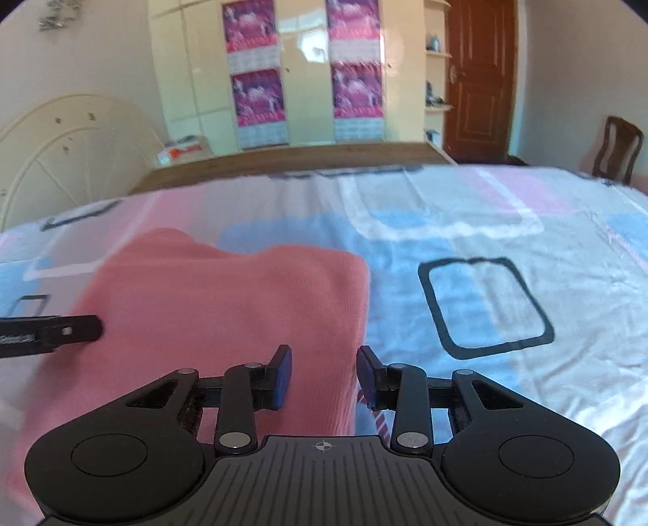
For pixel (448, 57) and pixel (233, 237), whose distance to the camera is larger?
A: pixel (233, 237) B: pixel (448, 57)
Answer: B: pixel (448, 57)
Could you work out the distance between pixel (76, 174) and pixel (490, 125)?
A: 11.5 feet B: 7.8 feet C: 16.9 feet
Answer: A: 11.5 feet
Which is farther from the spot the photo was taken from, pixel (358, 46) or pixel (490, 125)?
A: pixel (490, 125) B: pixel (358, 46)
Answer: A: pixel (490, 125)
